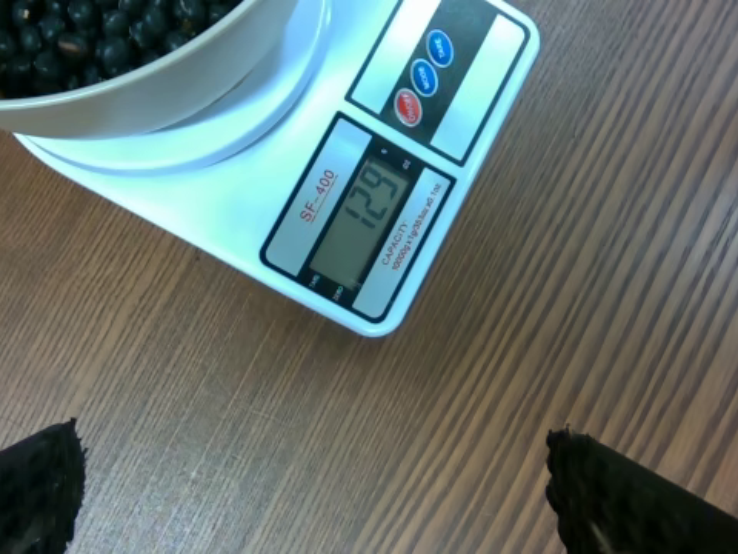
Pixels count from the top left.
Measure how far the scale at (311, 177) sits above or below the gripper's centerline in the wrist view. Use centimetres. Digits only. Count up as positive.
Answer:
+2.1
What's the left-right, up-down, front-back correction to get the jaws on the display at (368, 208)? Use centimetres. Digits only. Use signs: + is right and up and forward.
Answer:
[+1.7, +0.9, +12.1]
What's the z-distance of the scale at (311, 177) from the camera? Use centimetres. Digits only.
Answer:
19.8
What left-right shift would put the TCP in line with the scale at (311, 177)? Use centimetres. Digits only. Use signs: + is right.
Answer:
-0.6
